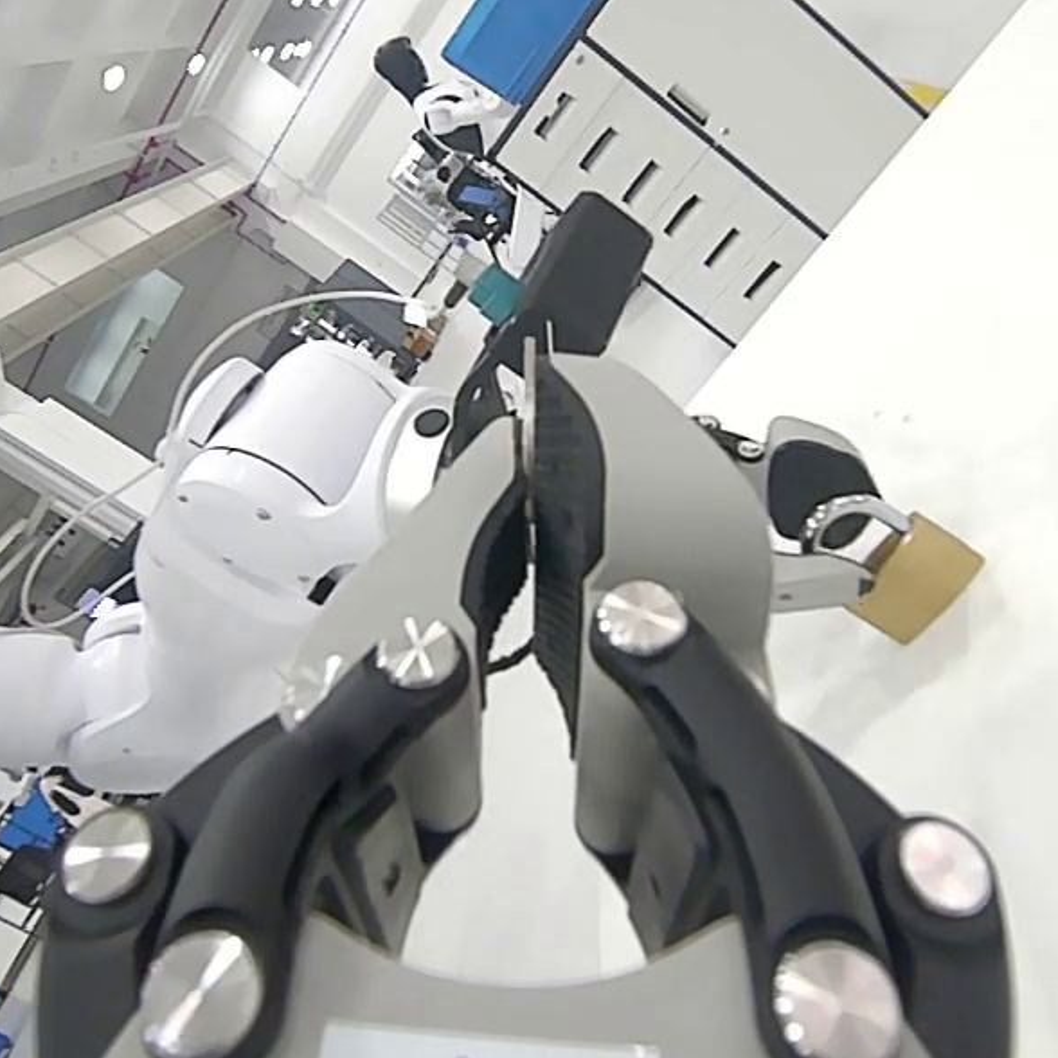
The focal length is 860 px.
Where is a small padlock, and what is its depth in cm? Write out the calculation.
Location: (914, 582)
Edges: (817, 509), (948, 607)
Apparent size = sqrt((948 - 817)**2 + (607 - 509)**2) = 164 px
Real size ~ 6.2 cm
Depth = focal length * real size / apparent size = 860 * 6.2 / 164 = 32.5 cm
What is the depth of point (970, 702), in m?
0.282
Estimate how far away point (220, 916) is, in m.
0.073
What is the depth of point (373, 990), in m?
0.070
